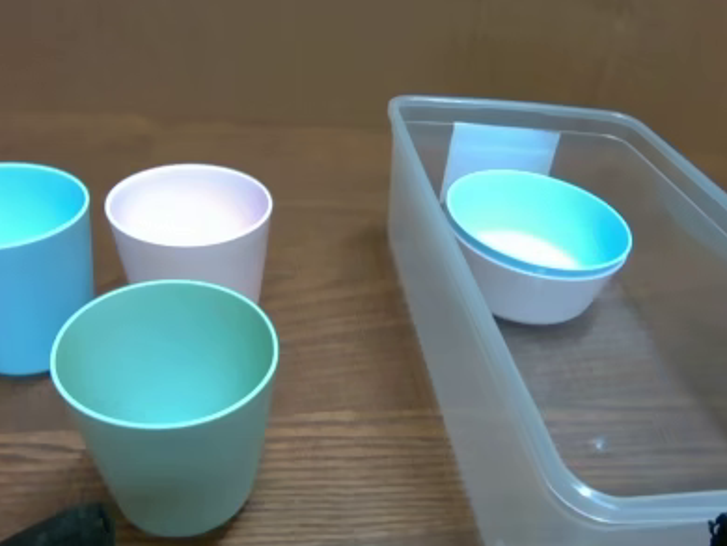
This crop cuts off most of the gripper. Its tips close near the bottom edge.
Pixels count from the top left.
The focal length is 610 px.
Query: Need to know: does aligning with the container located at (722, 397) require a leftward move of the jaws? Reply YES or NO.
Result: NO
